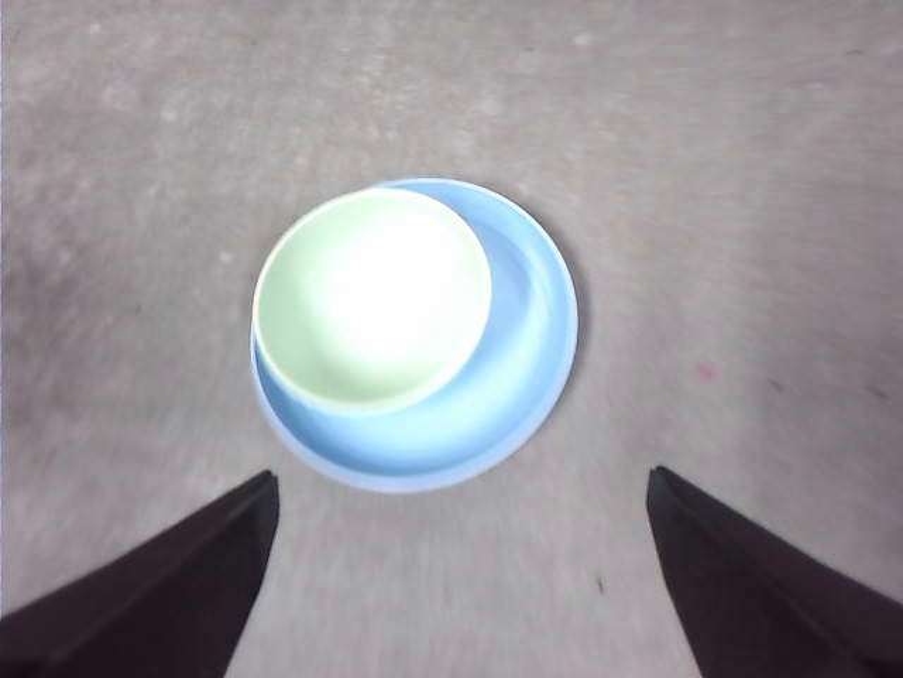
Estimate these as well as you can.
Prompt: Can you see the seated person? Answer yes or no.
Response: No.

